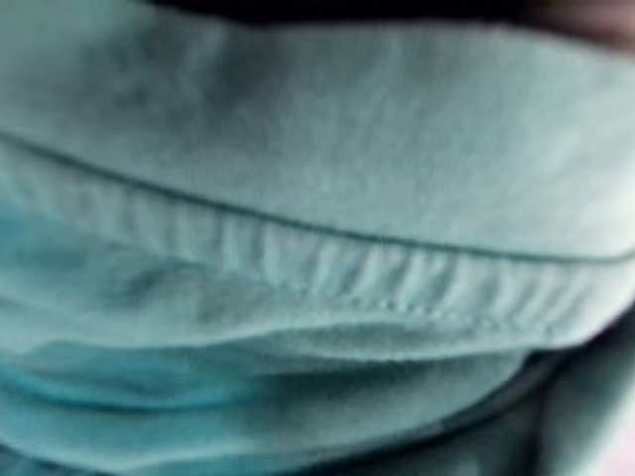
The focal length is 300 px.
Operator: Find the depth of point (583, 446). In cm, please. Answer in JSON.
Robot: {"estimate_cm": 6.7}
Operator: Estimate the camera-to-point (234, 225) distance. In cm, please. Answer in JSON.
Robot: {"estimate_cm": 5.6}
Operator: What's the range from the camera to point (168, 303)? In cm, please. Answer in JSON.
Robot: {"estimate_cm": 6.4}
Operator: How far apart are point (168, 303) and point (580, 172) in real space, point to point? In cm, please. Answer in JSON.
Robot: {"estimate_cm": 8.1}
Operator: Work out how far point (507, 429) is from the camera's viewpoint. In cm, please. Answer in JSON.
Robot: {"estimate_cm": 7.4}
